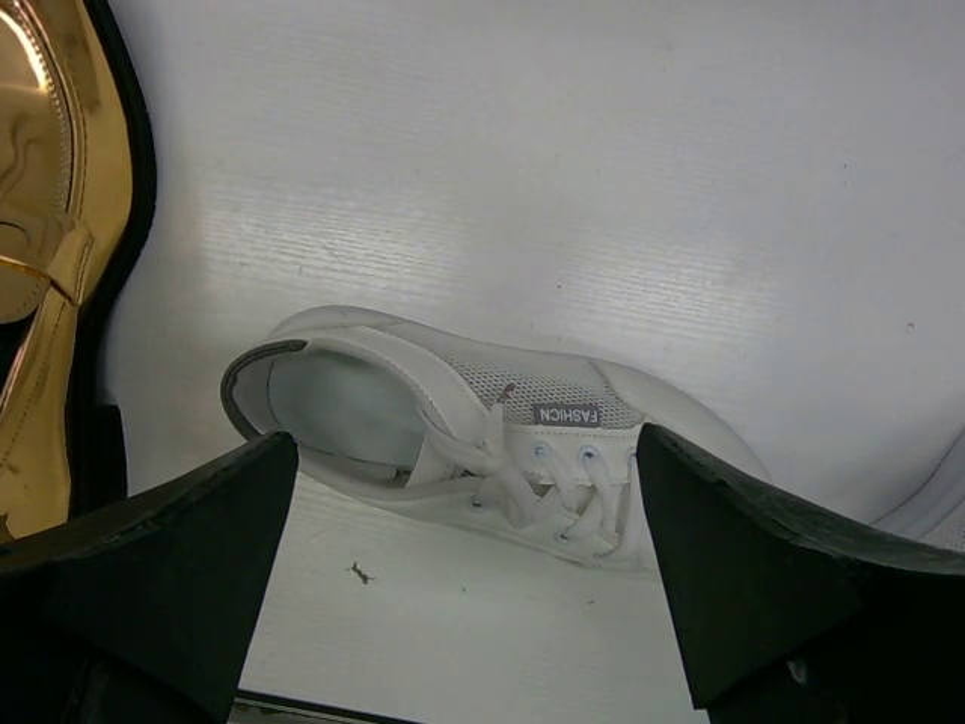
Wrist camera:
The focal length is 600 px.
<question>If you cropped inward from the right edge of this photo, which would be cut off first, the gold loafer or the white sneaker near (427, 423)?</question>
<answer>the white sneaker</answer>
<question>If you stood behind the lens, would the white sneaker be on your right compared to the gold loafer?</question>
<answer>yes</answer>
